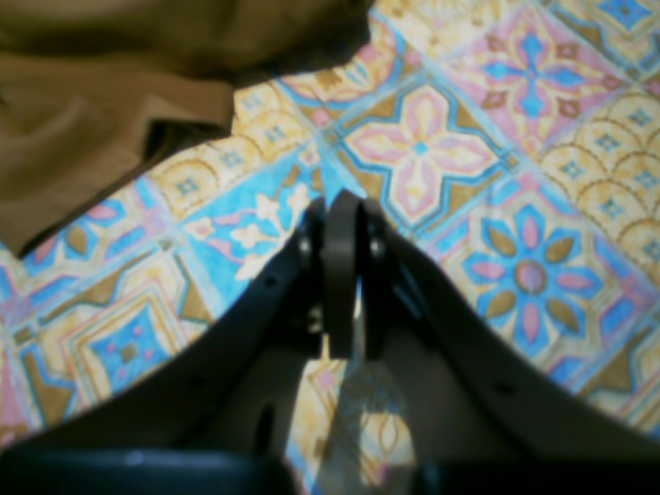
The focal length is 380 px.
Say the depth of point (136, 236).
7.8 inches.

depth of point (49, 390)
6.9 inches.

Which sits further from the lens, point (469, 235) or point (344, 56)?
Point (344, 56).

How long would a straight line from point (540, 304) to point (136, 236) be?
7.9 inches.

